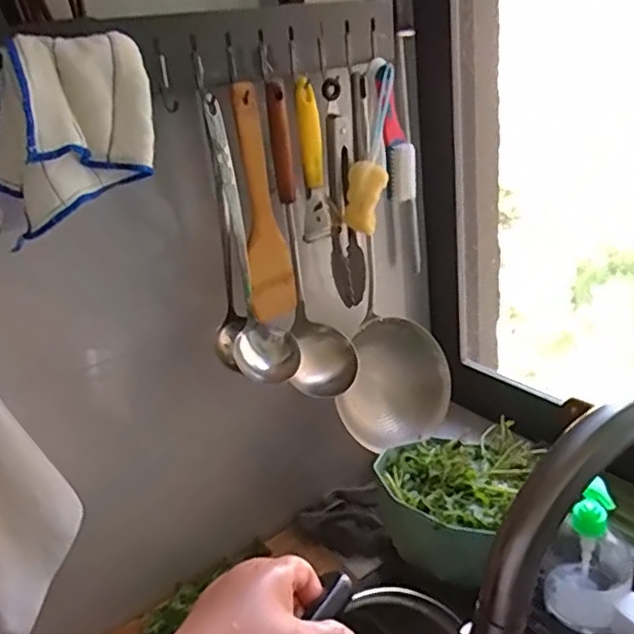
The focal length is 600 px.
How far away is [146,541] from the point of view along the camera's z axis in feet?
2.502

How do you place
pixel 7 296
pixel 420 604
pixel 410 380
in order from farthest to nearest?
pixel 410 380 > pixel 7 296 > pixel 420 604

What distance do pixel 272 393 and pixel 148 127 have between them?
1.336 feet

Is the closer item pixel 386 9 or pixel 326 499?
pixel 386 9

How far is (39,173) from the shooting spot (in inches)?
17.72

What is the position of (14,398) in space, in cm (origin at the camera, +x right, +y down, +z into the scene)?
(-32.3, 8.7, 64.1)

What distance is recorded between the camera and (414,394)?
81.7 centimetres

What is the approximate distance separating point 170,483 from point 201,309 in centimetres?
23.4

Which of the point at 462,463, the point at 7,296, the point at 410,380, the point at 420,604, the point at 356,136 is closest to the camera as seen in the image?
the point at 420,604

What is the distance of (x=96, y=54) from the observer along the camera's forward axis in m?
0.447

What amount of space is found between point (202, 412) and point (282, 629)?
1.455ft

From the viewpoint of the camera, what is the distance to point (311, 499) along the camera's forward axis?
2.791 ft

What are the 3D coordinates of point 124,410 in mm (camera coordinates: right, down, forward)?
(-229, 112, 715)

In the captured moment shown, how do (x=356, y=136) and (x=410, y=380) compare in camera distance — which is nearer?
(x=356, y=136)

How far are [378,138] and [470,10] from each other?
9.47 inches

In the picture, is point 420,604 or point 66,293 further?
point 66,293

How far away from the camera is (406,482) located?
702mm

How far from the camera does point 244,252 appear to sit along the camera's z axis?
2.035 ft

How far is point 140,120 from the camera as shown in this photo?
0.468 meters

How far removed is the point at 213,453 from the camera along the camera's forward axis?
78.1cm

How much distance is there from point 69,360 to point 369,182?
0.383 metres

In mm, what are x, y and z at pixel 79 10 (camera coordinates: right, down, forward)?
(-200, -258, 505)

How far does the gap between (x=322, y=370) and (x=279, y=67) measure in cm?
32.6
